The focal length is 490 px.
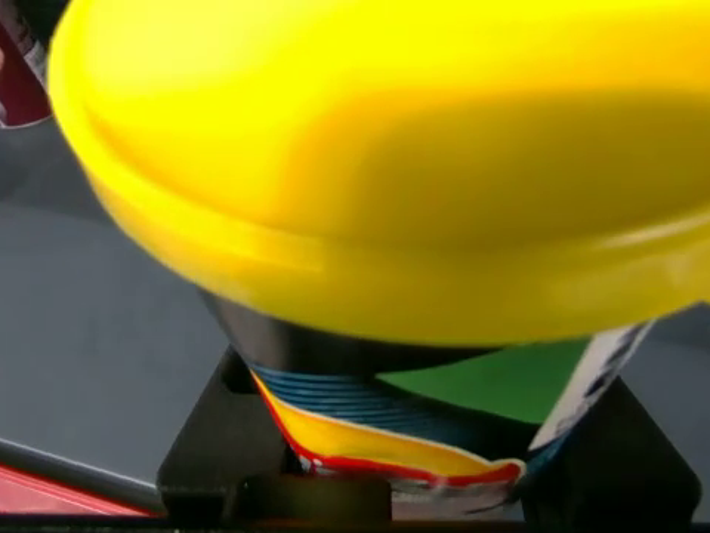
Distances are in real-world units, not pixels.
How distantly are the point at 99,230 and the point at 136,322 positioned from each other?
0.260 feet

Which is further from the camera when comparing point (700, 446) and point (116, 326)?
point (116, 326)

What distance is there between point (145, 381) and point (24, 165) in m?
0.21

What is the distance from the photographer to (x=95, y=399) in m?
0.24

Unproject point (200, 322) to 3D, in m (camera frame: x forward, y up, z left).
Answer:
(0.268, -0.031, 0.085)

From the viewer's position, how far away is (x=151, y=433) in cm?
23.1

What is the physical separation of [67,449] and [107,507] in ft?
0.11

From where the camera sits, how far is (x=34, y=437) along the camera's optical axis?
9.07 inches

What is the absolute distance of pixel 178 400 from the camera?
24.1cm

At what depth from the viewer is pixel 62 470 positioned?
22.5cm

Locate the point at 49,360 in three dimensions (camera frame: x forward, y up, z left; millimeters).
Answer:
(255, -49, 159)

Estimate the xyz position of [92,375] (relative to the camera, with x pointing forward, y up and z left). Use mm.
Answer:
(250, -56, 134)

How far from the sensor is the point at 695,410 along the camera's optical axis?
9.28 inches

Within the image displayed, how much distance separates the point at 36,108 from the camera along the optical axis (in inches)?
14.41

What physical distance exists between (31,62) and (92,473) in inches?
11.52

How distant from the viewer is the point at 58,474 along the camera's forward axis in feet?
0.74

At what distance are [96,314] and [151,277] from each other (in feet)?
0.11

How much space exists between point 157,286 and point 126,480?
0.348 ft

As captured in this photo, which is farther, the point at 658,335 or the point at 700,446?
the point at 658,335

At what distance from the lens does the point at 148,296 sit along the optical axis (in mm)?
279
